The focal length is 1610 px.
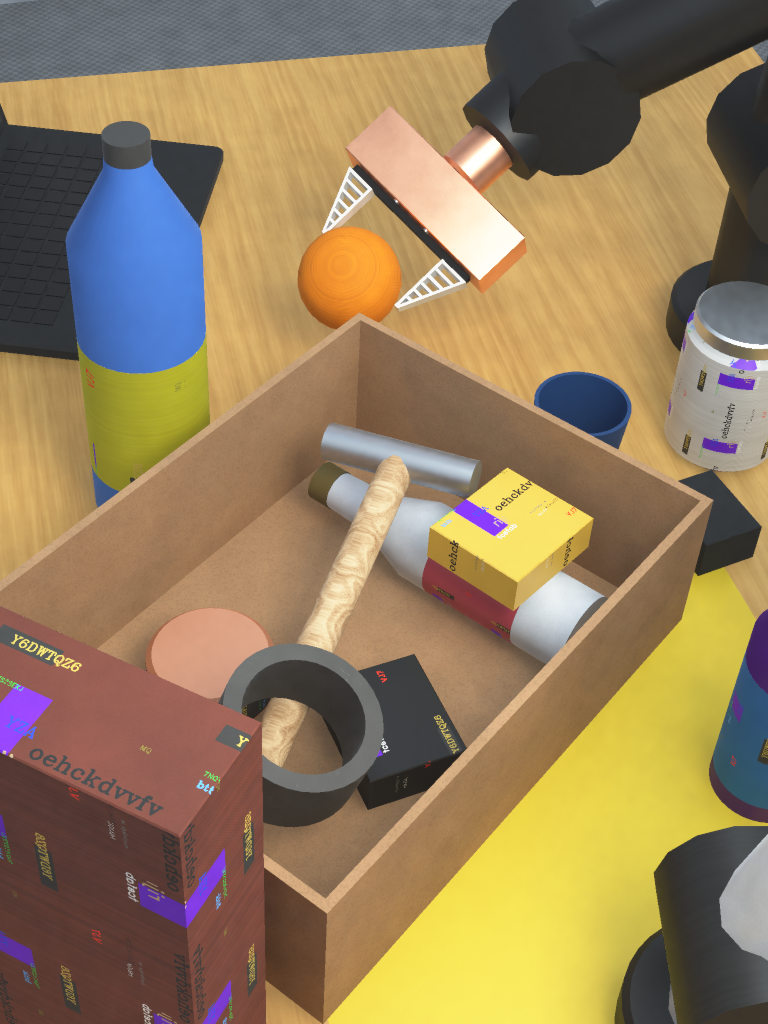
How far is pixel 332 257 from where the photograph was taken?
123.4 centimetres

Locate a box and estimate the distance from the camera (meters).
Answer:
(509, 538), 1.067 meters

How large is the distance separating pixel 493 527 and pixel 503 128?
1.133 feet

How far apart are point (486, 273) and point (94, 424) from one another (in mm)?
328

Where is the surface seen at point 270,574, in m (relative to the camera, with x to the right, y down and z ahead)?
(-0.082, 0.045, 1.155)

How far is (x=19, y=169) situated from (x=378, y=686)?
696 millimetres

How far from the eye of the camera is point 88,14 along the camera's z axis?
11.327ft

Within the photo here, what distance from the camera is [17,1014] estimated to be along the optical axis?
2.850 feet

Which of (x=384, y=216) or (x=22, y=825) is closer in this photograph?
(x=22, y=825)

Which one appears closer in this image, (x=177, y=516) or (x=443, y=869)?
(x=443, y=869)

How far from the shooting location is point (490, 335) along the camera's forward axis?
1363 millimetres

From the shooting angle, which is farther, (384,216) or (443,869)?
(384,216)

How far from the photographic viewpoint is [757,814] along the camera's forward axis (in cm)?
102.2

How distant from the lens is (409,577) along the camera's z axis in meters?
1.128

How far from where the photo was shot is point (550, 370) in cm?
133.4

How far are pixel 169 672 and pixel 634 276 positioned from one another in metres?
0.616

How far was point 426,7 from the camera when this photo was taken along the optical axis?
3.541 m

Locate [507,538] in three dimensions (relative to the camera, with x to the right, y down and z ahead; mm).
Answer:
(82, 18, 1067)
